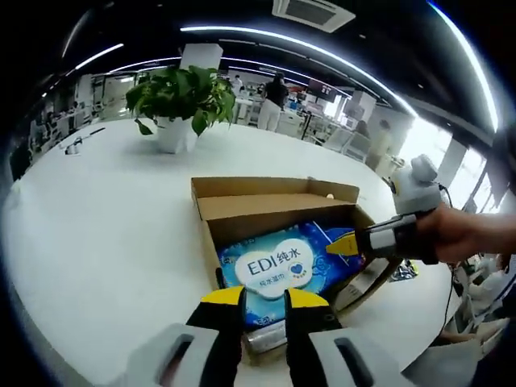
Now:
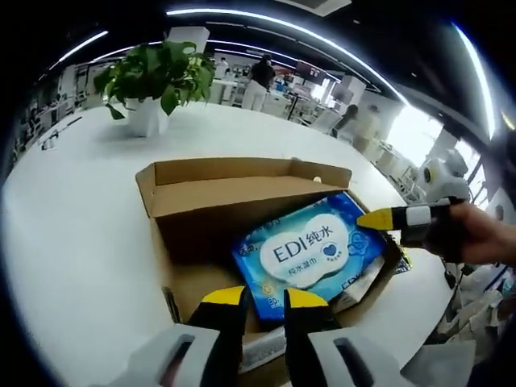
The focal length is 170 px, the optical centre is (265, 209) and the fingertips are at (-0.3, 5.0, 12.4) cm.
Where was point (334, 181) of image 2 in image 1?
[344, 197]
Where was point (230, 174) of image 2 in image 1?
[256, 191]
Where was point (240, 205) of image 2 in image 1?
[269, 215]
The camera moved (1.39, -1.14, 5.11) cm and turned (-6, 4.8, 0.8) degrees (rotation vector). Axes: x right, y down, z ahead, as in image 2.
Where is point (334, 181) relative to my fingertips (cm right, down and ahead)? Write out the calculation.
Same point in image 1: (344, 197)
Lens distortion: small
With the camera's turn undone = (344, 197) rotated by (6, -4.8, -0.8) degrees = (328, 179)
Parallax in x = 328 - 334 = -6 px, too small to triangulate
Depth by eye ≈ 30.2 cm
Right of the camera ≈ 13.0 cm
Down from the camera ≈ -5.3 cm
From the fingertips = (right, down, depth) - fingertips = (13.0, -5.3, 30.2) - (-0.3, 5.0, 12.4) = (13.3, -10.3, 17.8) cm
Would closing now pinch that exact spot? no
